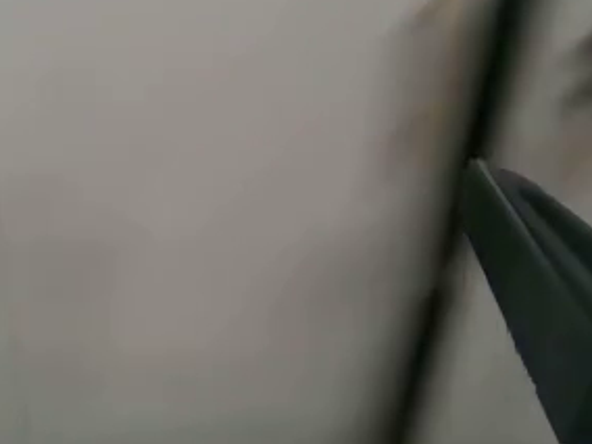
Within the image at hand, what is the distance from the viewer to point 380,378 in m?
0.755

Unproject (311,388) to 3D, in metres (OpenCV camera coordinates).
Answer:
(0.013, 0.176, 0.734)

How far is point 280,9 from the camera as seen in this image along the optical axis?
52.1 cm

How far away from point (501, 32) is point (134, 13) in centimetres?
29.8

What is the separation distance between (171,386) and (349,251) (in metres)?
0.223

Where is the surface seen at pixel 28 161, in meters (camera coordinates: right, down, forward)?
(-0.213, -0.048, 0.515)

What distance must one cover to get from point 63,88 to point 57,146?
49 millimetres

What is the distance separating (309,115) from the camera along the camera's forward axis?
57.0 centimetres

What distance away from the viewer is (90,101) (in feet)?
1.665

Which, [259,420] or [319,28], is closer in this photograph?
[319,28]

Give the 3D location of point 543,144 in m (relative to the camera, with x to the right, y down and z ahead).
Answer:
(0.213, -0.068, 0.654)

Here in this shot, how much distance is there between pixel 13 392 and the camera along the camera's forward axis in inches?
24.68

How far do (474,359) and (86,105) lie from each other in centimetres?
50.2

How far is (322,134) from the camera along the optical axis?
58.3 centimetres

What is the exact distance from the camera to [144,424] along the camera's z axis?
69.5 cm

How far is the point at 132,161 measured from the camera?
21.36 inches

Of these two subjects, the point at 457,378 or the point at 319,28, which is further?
the point at 457,378

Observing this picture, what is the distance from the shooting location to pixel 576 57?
0.620m

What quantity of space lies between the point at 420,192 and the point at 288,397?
257 millimetres

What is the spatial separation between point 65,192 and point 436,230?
1.129ft

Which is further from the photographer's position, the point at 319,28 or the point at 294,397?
the point at 294,397
